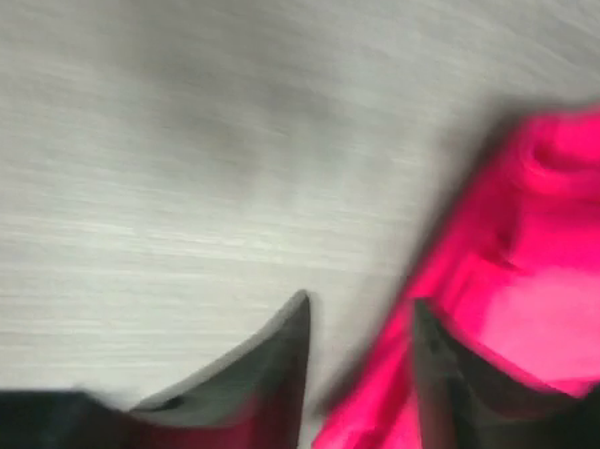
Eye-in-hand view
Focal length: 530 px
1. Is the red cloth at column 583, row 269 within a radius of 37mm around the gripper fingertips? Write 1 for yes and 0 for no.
0
